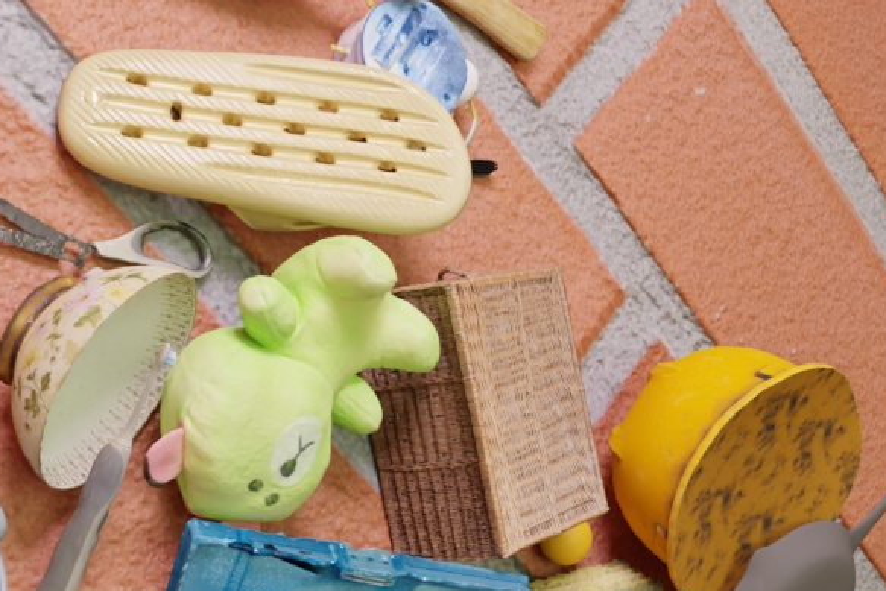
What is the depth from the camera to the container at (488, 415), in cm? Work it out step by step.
Edges: (454, 278), (510, 556)
Real span across the view ≈ 19.5 cm
Span in pixels = √((510 − 454)² + (556 − 278)²) = 284 px
Focal length ≈ 1390 px
Distance = focal length × real span ÷ span in pixels = 1390 × 19.5 ÷ 284 = 95.4 cm
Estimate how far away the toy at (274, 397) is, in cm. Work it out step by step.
Edges: (394, 264), (181, 497)
Real span across the view ≈ 19.4 cm
Span in pixels = √((394 − 181)² + (497 − 264)²) = 316 px
Distance = focal length × real span ÷ span in pixels = 1390 × 19.4 ÷ 316 = 85.3 cm
